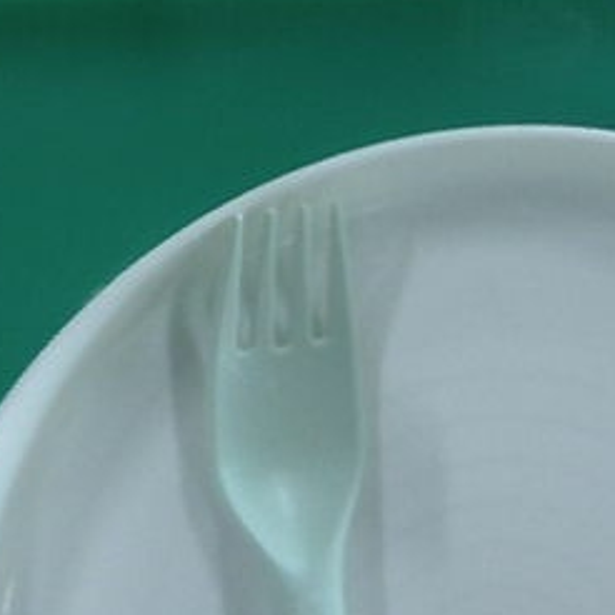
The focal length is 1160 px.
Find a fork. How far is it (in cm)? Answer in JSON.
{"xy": [281, 378], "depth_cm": 18.0}
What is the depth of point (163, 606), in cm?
18.1
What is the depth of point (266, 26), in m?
0.186
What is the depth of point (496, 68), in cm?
19.0
